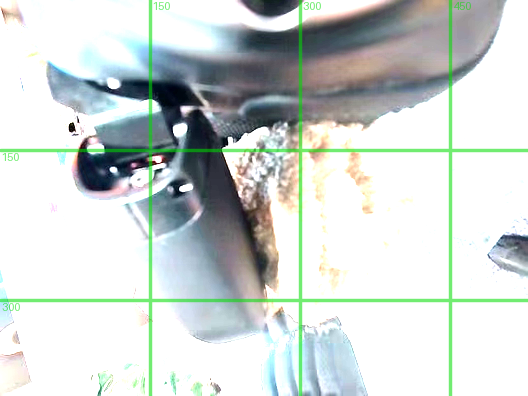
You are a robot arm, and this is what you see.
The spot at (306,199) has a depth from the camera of 7 centimeters.
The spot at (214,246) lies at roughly 6 centimeters from the camera.
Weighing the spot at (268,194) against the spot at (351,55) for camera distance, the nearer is the spot at (351,55).
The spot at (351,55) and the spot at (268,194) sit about 4 centimeters from each other.
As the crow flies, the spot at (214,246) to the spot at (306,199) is 3 centimeters.
